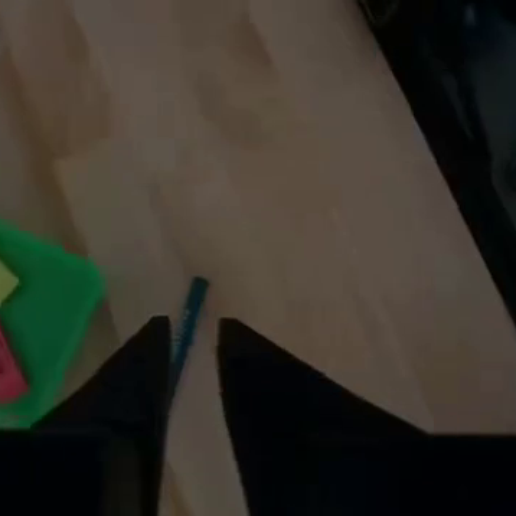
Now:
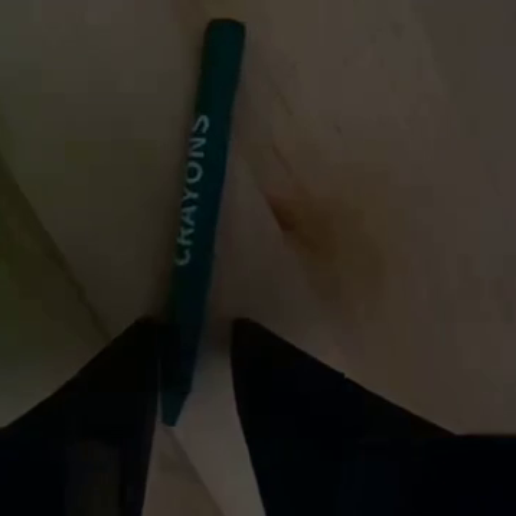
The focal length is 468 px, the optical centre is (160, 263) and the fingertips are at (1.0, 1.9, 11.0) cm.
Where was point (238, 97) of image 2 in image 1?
[202, 304]
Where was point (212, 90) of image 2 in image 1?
[192, 301]
